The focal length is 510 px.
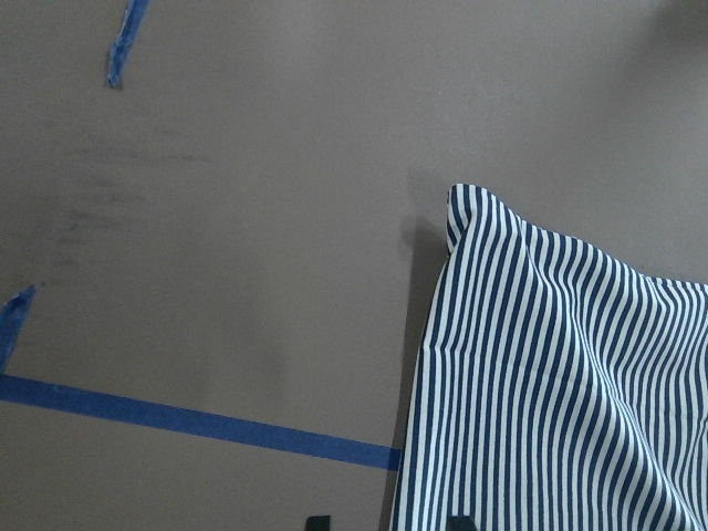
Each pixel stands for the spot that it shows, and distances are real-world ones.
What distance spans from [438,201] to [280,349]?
0.395ft

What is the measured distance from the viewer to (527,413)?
265 mm

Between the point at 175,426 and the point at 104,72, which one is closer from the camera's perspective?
the point at 175,426

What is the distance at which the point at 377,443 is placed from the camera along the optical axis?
0.24 m

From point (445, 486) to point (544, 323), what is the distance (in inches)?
3.76

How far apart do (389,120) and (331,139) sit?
39 mm

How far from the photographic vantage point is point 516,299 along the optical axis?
0.27 meters

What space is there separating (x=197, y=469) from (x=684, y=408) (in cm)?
26.4

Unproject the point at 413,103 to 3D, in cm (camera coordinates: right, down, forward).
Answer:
(3.4, -9.6, 30.0)

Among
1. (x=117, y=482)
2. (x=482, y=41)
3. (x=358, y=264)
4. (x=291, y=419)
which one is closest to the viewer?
(x=117, y=482)

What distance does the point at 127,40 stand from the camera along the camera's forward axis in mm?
260

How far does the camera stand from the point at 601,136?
0.34 metres

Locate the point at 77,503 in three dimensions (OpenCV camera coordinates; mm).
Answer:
(-110, 94, 204)

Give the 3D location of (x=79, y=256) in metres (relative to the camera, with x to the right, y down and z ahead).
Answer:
(-0.122, -0.006, 0.227)

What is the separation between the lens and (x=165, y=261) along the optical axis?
237 mm

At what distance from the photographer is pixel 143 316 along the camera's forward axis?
0.749 feet

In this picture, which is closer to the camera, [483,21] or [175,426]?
[175,426]

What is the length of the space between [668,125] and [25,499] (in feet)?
1.40

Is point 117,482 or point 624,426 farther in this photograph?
point 624,426

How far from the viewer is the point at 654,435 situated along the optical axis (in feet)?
0.94

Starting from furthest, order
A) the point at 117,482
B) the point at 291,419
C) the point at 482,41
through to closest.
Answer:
1. the point at 482,41
2. the point at 291,419
3. the point at 117,482

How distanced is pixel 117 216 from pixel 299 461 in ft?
0.46

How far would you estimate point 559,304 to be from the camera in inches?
10.47
